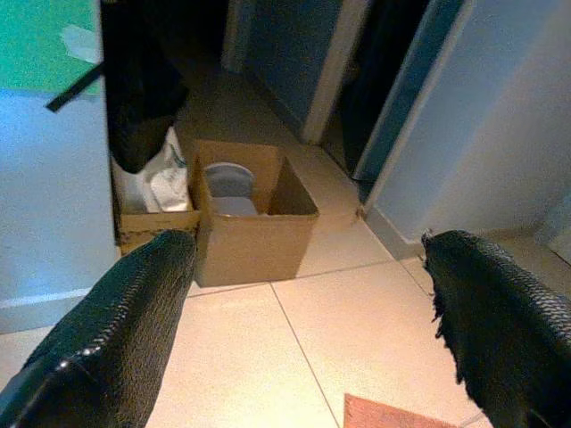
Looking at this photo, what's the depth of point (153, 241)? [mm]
about 87 millimetres
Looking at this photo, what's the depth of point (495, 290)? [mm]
about 73 millimetres
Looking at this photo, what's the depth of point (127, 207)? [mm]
about 839 millimetres
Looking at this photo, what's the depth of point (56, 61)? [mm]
about 518 millimetres
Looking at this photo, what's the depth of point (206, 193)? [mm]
about 897 millimetres
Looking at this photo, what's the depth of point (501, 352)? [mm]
about 70 millimetres
